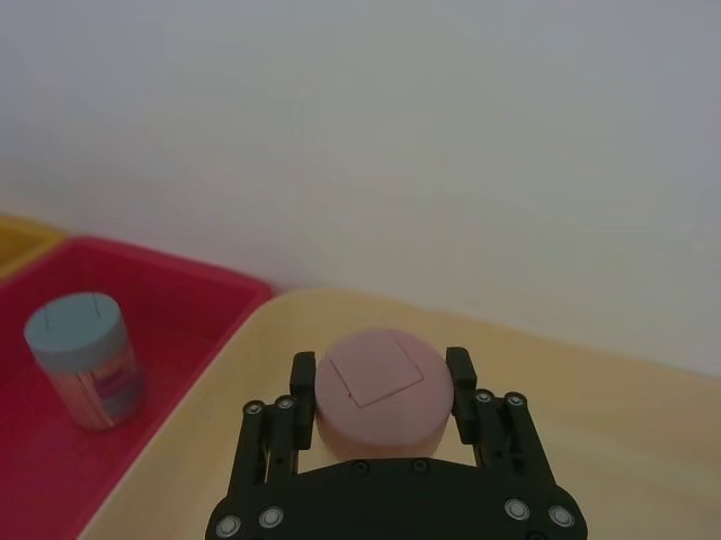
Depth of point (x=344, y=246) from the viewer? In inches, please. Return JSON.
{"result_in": 11.3}
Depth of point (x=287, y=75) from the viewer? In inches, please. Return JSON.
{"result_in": 9.2}
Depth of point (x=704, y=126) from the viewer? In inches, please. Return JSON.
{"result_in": 7.0}
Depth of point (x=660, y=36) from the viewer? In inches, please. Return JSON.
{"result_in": 6.5}
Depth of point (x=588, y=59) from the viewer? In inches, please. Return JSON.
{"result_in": 7.0}
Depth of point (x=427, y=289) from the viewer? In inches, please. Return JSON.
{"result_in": 11.1}
